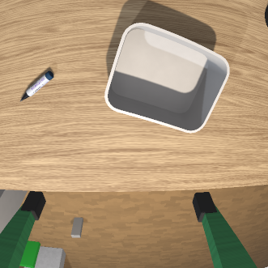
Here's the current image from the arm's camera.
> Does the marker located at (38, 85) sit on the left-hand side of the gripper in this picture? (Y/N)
Y
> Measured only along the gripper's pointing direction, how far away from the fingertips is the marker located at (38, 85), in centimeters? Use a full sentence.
Along the tool axis, the marker located at (38, 85) sits beyond the tool tip by 26.9 cm.
